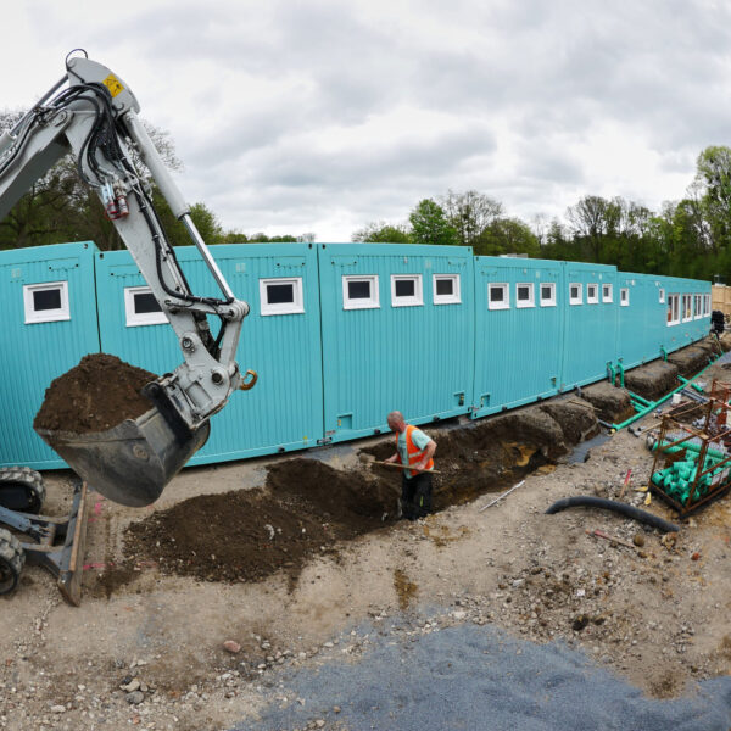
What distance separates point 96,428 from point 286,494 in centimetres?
420

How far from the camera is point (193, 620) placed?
5473 millimetres

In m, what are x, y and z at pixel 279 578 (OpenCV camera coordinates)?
(-0.94, 2.32, 6.28)

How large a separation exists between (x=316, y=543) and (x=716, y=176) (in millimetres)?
47643

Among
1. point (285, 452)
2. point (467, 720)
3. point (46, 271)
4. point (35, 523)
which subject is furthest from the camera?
point (285, 452)

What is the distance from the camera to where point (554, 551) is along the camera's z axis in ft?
22.6

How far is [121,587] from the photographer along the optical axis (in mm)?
5715

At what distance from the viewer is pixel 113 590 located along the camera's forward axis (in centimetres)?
566

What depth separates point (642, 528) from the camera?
7.27m

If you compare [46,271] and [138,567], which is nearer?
[138,567]

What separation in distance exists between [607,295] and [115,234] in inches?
684

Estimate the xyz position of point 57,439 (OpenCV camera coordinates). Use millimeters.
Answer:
(-2314, 555, 4324)

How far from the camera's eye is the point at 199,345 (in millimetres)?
4402

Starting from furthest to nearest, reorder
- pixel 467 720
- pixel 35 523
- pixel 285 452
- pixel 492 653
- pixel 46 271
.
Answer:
pixel 285 452, pixel 46 271, pixel 35 523, pixel 492 653, pixel 467 720

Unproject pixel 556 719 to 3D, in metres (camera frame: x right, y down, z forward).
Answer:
(1.44, 2.67, 4.34)

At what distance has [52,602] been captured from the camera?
536 centimetres

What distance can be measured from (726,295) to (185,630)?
41.7 meters

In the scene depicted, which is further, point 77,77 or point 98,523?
point 98,523

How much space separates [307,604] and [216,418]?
3.24 metres

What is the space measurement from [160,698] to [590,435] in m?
10.6

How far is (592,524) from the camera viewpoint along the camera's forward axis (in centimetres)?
735

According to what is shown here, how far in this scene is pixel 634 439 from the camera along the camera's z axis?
12.4 meters

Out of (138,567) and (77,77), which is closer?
(77,77)
